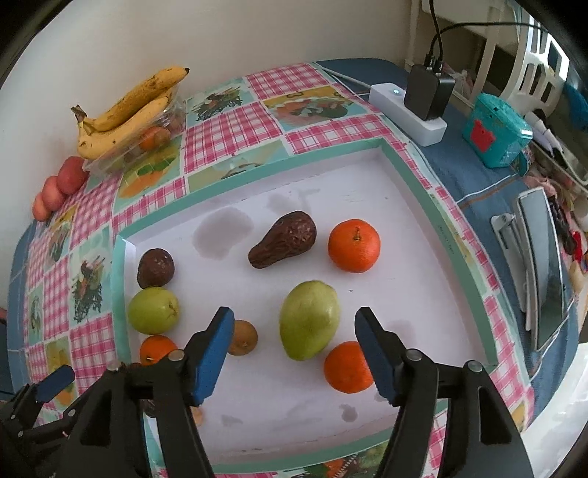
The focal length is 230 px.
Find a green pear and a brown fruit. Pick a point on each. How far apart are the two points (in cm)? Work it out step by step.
Green pear: pixel (311, 311), depth ~ 13.1 cm
Brown fruit: pixel (290, 236), depth ~ 15.9 cm
Difference in the image plane ~ 4.8 cm
Depth difference = 15.9 - 13.1 = 2.8 cm
Total distance = sqrt(difference in the image plane**2 + depth difference**2) = sqrt(4.8**2 + 2.8**2) = 5.6 cm
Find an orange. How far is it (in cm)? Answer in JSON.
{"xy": [348, 374], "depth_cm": 11.9}
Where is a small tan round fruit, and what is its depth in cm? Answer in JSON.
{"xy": [243, 342], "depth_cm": 14.1}
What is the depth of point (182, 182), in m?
0.23
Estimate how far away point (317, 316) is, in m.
0.13
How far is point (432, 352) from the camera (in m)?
0.14
